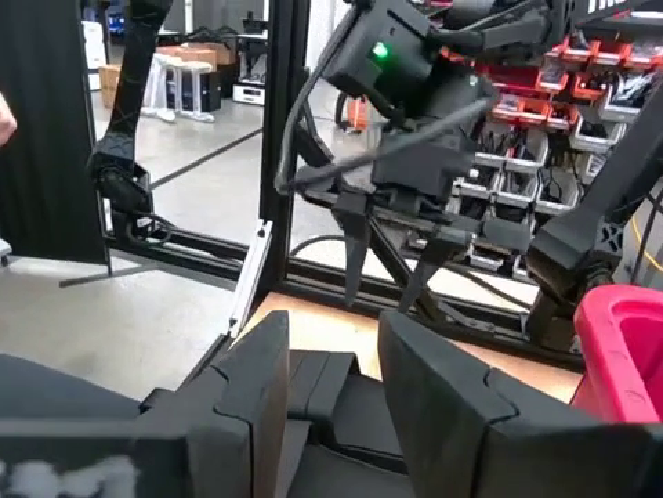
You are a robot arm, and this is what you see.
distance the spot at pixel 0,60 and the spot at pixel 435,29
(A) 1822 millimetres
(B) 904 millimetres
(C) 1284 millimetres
A
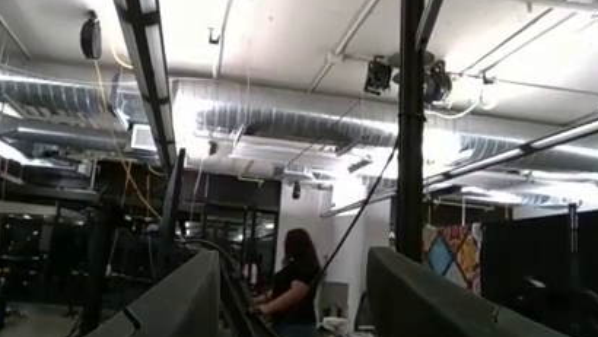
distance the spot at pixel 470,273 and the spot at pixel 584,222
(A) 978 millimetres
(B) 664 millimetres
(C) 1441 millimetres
A
